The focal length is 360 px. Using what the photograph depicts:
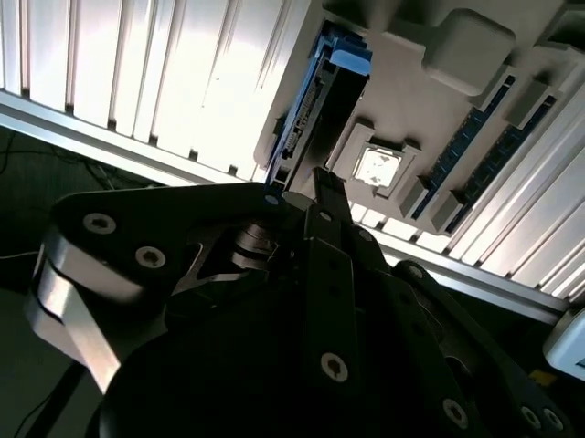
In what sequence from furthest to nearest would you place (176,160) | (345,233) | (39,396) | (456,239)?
(39,396)
(456,239)
(176,160)
(345,233)

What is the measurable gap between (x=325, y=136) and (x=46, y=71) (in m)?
0.289

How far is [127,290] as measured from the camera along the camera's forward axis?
6.8 cm

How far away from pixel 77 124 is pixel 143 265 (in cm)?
33.3

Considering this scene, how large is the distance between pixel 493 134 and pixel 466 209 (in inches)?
2.69

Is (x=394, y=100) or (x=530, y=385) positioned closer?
(x=530, y=385)

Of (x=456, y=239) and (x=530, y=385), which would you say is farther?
(x=456, y=239)

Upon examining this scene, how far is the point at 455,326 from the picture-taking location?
0.342ft

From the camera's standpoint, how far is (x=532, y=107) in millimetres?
275

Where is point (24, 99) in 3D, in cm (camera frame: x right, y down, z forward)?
(-24.5, -10.9, 32.8)

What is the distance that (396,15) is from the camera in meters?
0.270

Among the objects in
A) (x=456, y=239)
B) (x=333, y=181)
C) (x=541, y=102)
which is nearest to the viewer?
(x=333, y=181)

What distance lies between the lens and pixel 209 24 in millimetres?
288

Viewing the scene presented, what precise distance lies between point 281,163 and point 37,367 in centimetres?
169.4

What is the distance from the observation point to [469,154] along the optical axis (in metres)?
0.322

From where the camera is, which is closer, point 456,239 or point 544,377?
point 456,239

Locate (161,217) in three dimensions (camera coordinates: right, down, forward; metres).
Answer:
(-0.030, 0.000, 0.085)

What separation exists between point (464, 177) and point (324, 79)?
0.231 m

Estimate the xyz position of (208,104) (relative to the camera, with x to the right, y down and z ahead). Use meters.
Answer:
(-0.074, -0.101, 0.322)

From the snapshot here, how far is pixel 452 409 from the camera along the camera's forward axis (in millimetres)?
68

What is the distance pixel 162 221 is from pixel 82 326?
2.7 centimetres

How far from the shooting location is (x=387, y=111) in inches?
12.08

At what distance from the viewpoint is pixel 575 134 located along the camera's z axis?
0.314 meters
